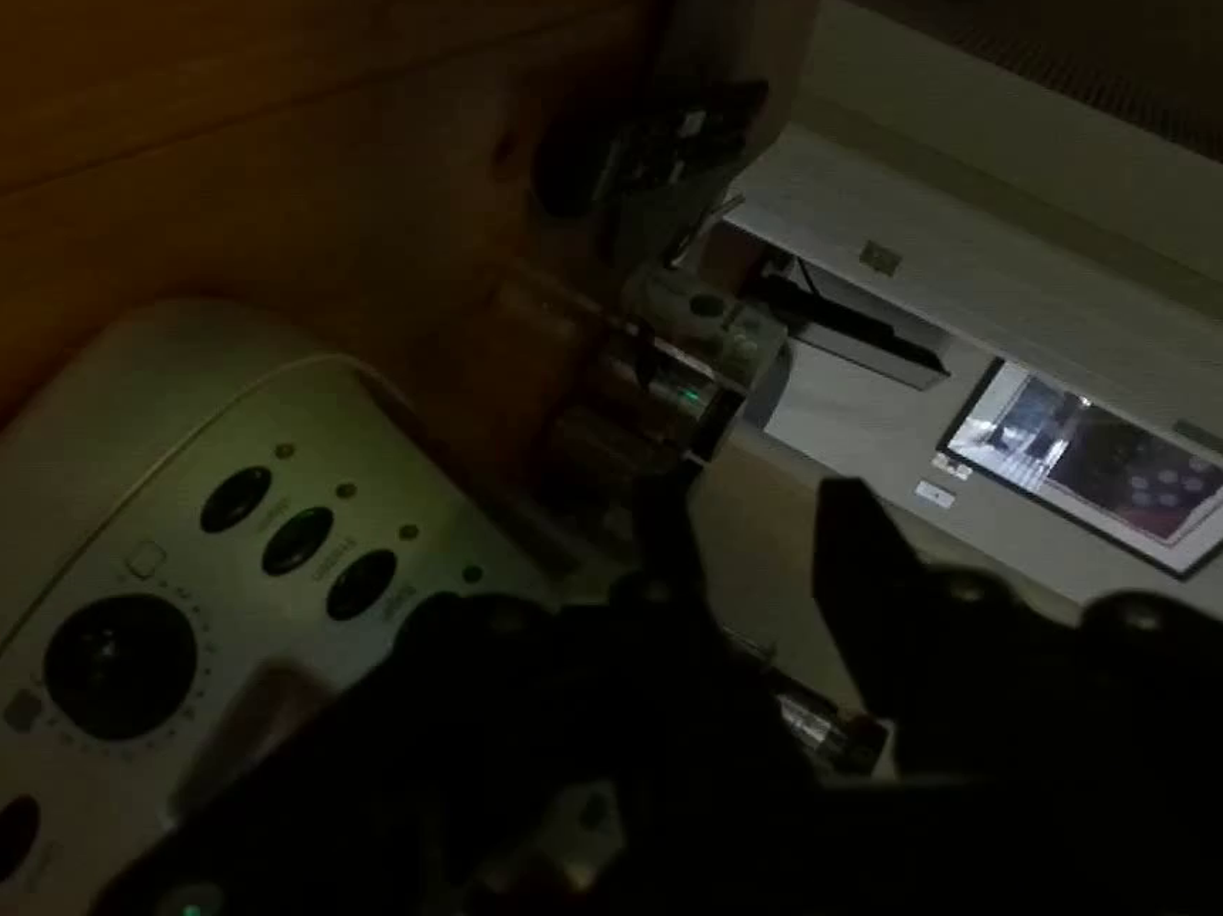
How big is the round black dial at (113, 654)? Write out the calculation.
True size ≈ 2.6 cm
Edges: (74, 614), (172, 713)
Size in pixels = √((172 - 74)² + (713 - 614)²) = 139 px
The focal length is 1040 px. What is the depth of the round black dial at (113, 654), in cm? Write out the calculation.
Distance = focal length · true size / size in pixels = 1040 · 2.6 / 139 = 19.5 cm
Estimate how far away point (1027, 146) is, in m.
1.637
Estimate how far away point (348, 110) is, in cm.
27.8
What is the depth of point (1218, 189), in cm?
152.3
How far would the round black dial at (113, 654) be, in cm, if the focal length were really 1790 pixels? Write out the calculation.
Distance = focal length · true size / size in pixels = 1790 · 2.6 / 139 = 33.5 cm
